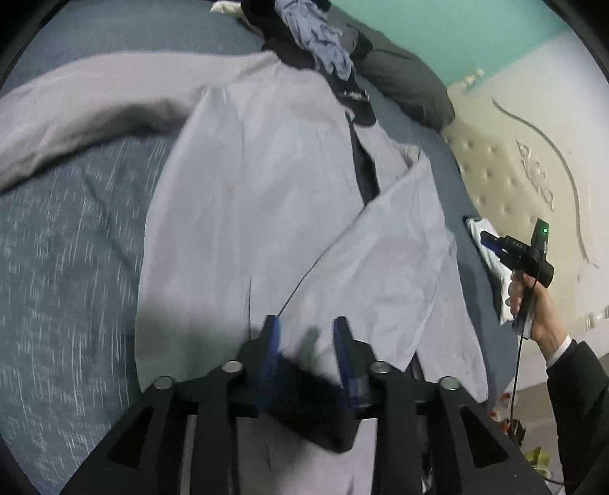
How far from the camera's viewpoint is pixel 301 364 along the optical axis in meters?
0.147

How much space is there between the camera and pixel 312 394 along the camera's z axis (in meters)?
0.138

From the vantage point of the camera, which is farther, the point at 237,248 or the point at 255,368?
the point at 237,248

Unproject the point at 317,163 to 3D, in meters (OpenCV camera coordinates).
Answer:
(0.014, -0.104, 0.241)

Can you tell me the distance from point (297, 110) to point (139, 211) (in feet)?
0.725

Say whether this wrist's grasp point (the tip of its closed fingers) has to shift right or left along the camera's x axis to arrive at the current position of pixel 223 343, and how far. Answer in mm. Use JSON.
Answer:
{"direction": "left", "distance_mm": 48}

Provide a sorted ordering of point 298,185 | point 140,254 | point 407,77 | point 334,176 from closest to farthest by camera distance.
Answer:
point 140,254, point 298,185, point 334,176, point 407,77

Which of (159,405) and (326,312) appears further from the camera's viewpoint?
(326,312)

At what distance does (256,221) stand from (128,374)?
137 mm

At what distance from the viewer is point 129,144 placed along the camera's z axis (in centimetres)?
12.5

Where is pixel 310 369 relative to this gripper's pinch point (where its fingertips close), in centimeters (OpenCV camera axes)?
(0.4, 4.3, 1.8)

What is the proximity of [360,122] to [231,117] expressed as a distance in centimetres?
31.7

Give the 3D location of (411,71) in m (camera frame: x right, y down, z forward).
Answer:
(0.448, -0.780, 0.656)

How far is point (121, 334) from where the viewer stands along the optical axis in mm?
93

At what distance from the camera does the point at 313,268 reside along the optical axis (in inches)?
7.42

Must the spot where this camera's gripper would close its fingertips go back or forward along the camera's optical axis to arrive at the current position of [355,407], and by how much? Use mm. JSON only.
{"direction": "back", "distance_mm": 65}

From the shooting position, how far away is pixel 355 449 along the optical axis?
0.132m

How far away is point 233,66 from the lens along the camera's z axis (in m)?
0.198

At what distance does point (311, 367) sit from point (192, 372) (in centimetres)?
8.0

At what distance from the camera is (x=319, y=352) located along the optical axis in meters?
0.159

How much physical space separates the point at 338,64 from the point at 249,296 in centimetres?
56.5

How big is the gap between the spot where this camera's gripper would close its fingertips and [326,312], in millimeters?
51

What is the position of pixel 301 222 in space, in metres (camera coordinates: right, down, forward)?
(-0.003, -0.030, 0.197)

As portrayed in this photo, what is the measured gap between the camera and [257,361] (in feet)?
0.273

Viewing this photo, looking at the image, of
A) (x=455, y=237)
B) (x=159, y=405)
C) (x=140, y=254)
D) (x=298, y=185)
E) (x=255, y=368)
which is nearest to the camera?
(x=159, y=405)

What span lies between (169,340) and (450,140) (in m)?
1.331
